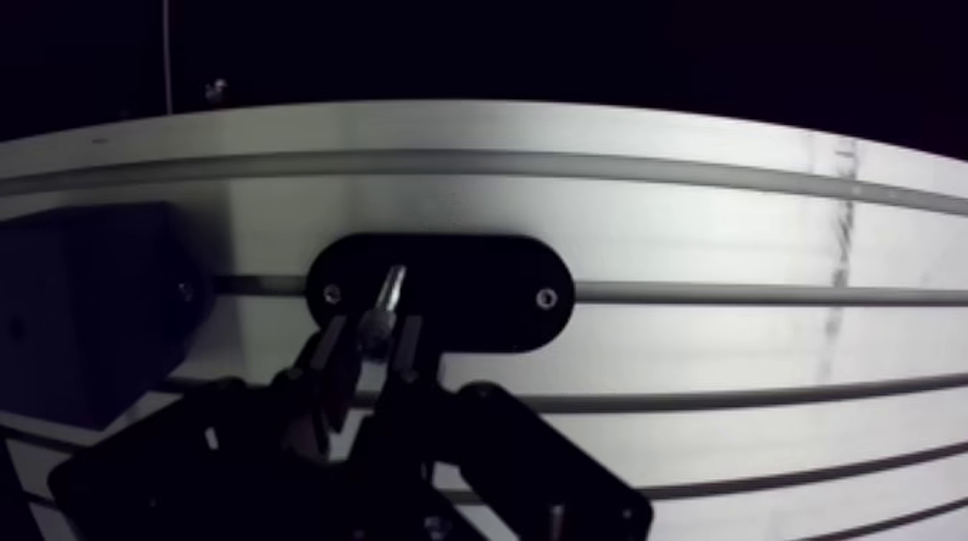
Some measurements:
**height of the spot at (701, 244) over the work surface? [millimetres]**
It's 0 millimetres up.

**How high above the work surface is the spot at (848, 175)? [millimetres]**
Its height is 0 millimetres.

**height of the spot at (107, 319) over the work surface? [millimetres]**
Its height is 54 millimetres.

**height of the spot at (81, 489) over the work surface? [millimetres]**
It's 139 millimetres up.

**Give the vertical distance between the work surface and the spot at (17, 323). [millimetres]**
It's 71 millimetres up.

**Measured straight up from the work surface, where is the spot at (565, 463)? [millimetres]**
Its height is 120 millimetres.

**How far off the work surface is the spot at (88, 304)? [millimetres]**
It's 63 millimetres up.

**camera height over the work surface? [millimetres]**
It's 214 millimetres up.

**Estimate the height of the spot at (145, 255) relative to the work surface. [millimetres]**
It's 23 millimetres up.

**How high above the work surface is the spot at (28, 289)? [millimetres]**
Its height is 71 millimetres.

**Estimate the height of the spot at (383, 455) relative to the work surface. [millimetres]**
Its height is 125 millimetres.

